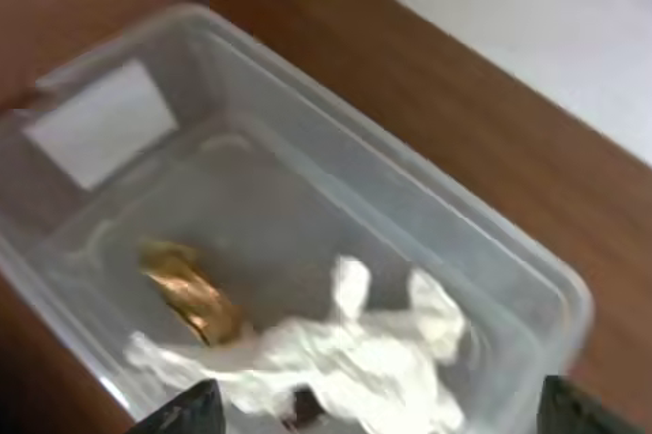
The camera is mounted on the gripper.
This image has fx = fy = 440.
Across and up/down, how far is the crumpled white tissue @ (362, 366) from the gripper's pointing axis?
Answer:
Left by 0.5 inches, down by 4.3 inches.
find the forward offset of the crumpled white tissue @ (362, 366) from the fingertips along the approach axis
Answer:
Roughly 5.4 inches.
